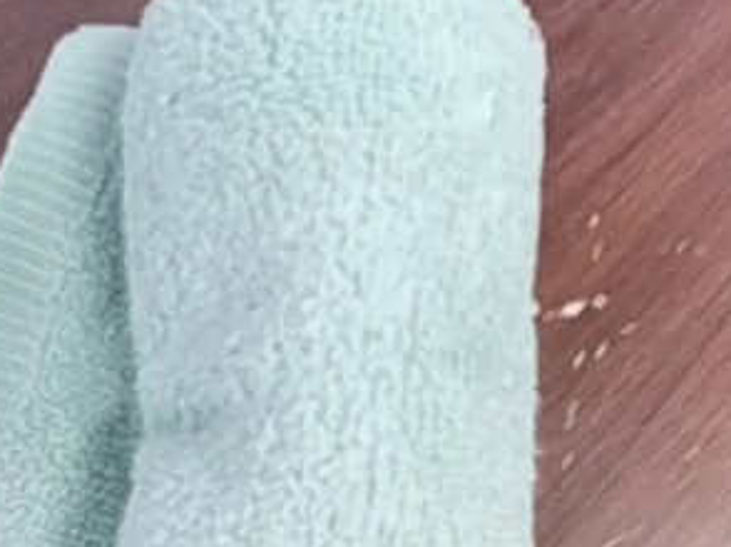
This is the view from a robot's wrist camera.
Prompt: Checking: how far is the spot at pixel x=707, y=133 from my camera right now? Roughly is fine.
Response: 15 cm

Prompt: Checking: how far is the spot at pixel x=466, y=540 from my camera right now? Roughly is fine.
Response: 8 cm

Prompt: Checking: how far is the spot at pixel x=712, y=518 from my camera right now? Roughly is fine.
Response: 13 cm

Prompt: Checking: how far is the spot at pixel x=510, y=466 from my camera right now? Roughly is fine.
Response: 9 cm

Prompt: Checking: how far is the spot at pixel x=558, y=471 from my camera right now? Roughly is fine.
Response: 13 cm

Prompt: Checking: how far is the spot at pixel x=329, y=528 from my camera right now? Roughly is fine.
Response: 8 cm

